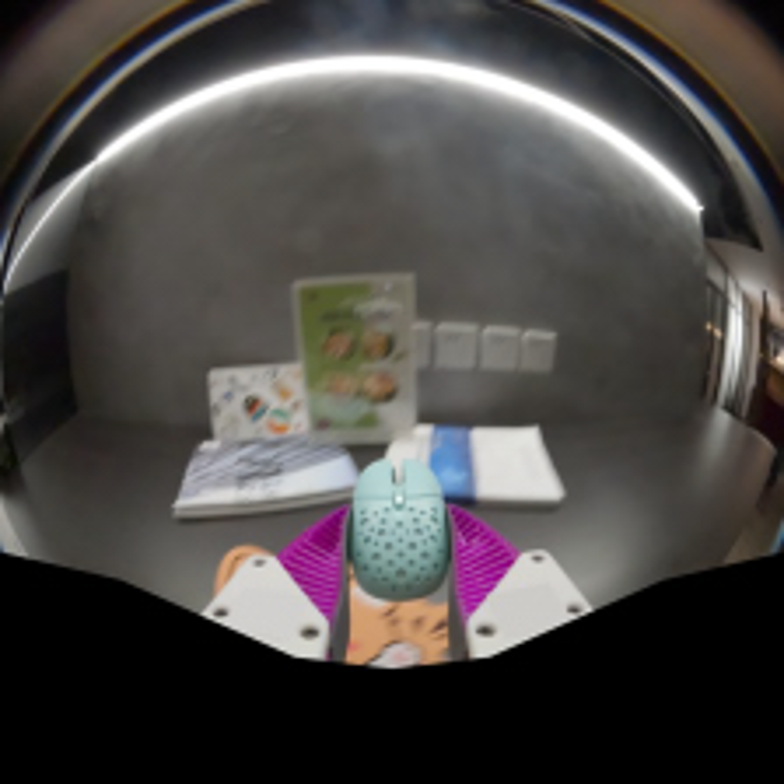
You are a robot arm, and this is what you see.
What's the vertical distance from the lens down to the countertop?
29.6 cm.
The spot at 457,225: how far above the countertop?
44.9 cm.
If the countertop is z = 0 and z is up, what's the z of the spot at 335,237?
40.9 cm.
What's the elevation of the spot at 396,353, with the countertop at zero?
18.6 cm.
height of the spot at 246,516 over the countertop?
0.0 cm.
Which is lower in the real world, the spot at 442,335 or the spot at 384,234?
The spot at 442,335.
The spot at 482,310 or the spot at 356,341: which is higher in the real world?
The spot at 482,310.
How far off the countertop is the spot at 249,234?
43.0 cm.
